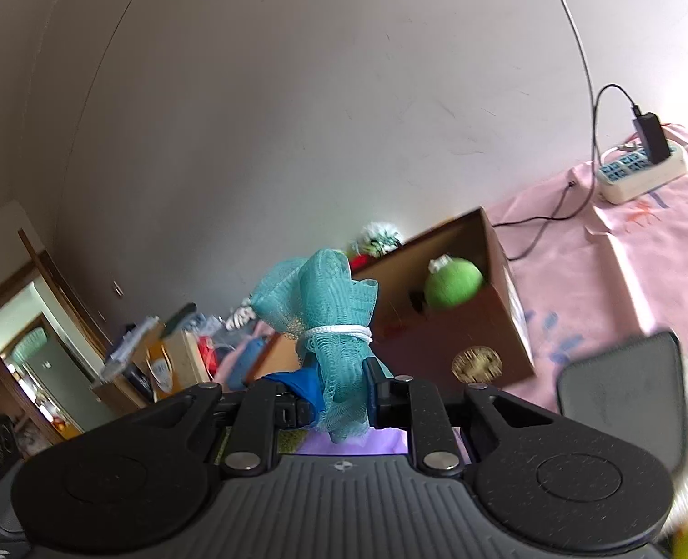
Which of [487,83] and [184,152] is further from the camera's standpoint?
[184,152]

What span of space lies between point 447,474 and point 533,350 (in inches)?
11.94

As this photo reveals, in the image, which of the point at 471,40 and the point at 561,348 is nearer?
the point at 561,348

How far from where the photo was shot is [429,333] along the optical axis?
0.872 feet

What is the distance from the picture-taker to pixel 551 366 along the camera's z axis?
0.874 feet

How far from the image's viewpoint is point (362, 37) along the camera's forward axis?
571 millimetres

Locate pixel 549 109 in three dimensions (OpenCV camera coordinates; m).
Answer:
(0.405, -0.335, 0.515)

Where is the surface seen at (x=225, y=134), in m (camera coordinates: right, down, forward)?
(-0.321, -0.392, 0.817)

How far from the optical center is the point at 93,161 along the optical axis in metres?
1.088

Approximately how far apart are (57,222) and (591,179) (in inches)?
96.24

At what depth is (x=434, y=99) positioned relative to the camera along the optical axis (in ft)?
1.966

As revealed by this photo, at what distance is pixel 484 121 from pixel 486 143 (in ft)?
0.155

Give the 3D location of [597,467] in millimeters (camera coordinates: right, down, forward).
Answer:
(50, 37, 45)

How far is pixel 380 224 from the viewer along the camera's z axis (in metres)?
0.755

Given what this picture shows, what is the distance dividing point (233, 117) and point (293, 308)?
821mm

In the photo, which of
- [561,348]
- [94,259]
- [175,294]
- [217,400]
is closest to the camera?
[217,400]

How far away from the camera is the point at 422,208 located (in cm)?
74.1

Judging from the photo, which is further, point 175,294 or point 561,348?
point 175,294

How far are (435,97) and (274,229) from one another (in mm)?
553

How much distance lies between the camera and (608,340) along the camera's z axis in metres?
0.236

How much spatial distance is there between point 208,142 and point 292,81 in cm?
32.3

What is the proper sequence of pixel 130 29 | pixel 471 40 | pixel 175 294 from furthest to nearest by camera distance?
pixel 175 294, pixel 130 29, pixel 471 40

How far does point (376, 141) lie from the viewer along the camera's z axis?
0.695 m
